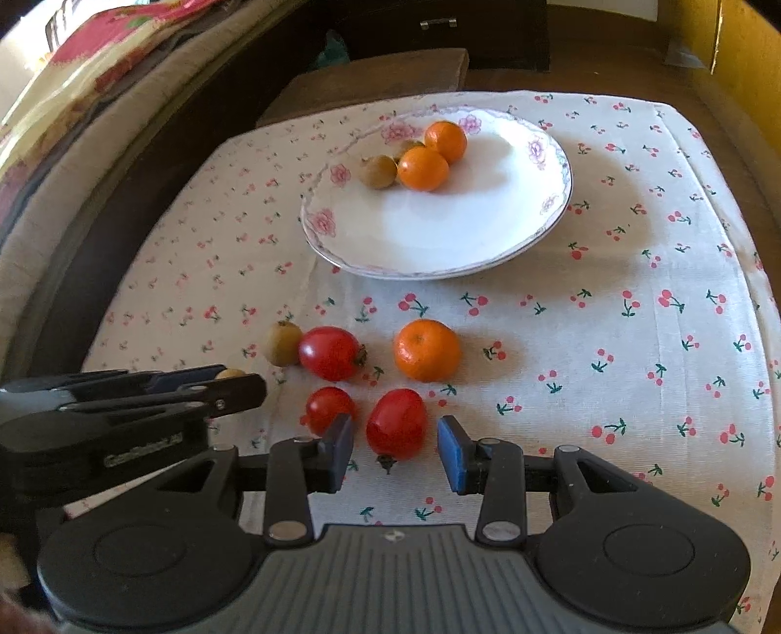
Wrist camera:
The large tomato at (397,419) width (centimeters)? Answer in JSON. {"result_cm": 3.2}
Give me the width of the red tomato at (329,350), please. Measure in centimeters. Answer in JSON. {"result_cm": 3.7}
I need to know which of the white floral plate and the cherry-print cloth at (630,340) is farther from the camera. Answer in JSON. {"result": "white floral plate"}
